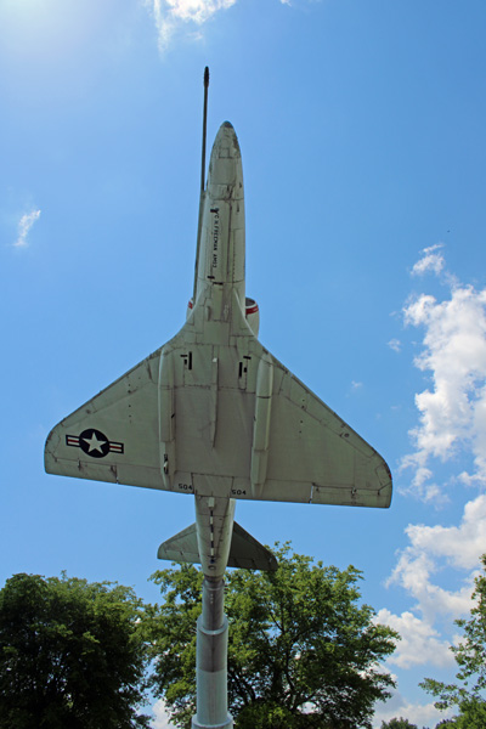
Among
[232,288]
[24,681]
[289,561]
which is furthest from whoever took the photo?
[289,561]

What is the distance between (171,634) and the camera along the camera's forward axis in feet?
89.6

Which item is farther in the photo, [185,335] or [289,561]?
[289,561]

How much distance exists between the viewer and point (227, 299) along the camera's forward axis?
14109 millimetres

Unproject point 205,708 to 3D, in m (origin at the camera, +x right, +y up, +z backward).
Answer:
(-1.15, -10.68, -16.69)

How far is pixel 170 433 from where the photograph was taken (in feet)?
47.5

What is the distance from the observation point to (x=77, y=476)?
15328 millimetres

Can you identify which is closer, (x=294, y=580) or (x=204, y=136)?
(x=204, y=136)

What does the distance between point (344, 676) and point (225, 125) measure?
2462 centimetres

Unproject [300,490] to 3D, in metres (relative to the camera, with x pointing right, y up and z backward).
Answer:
(1.58, -3.45, -14.75)

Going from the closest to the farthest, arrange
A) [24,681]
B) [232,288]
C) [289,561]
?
[232,288] < [24,681] < [289,561]

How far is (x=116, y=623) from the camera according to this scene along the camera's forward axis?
28.7 meters

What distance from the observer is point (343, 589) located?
2798 cm

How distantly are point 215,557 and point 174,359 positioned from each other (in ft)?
20.5

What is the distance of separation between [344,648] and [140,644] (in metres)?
10.8

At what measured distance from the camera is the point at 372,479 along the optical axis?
14.5 meters

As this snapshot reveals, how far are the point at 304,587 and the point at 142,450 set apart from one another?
656 inches

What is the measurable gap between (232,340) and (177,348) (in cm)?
148

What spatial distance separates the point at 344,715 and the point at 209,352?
839 inches

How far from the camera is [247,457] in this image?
14688mm

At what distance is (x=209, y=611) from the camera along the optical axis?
16.8 m

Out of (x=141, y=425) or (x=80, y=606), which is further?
(x=80, y=606)

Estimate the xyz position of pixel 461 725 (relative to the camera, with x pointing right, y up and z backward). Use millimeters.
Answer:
(8670, -14370, -21391)
